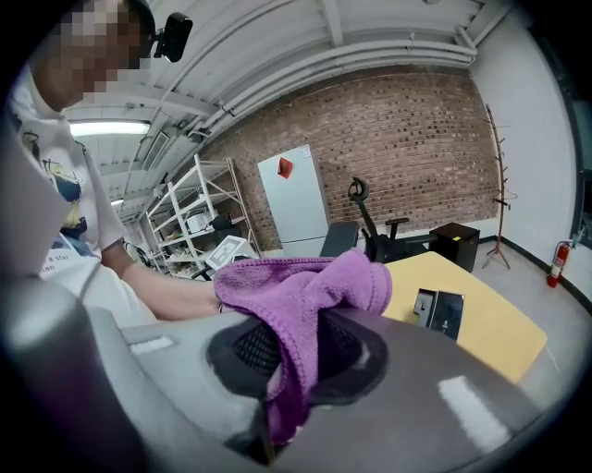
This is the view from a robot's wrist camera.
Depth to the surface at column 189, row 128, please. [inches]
Estimated at 57.5in.
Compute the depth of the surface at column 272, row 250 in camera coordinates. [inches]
That's 85.5in.
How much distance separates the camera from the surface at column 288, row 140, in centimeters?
About 153.8cm.
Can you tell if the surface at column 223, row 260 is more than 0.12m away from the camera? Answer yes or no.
Yes.
